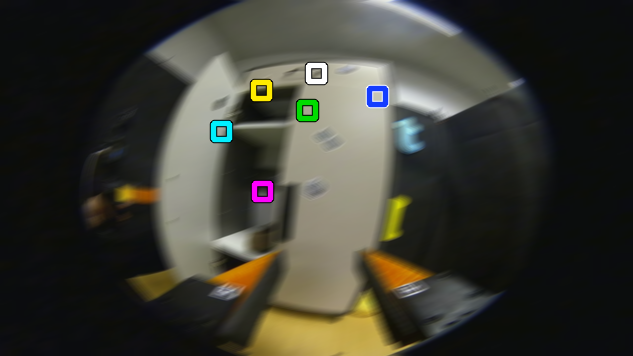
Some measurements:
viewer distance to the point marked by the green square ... 38.1 centimetres
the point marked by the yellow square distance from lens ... 46.0 centimetres
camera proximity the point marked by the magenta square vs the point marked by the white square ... the point marked by the white square
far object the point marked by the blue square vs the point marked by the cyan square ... the point marked by the cyan square
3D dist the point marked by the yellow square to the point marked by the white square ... 21.3 centimetres
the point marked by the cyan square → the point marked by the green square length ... 29.8 centimetres
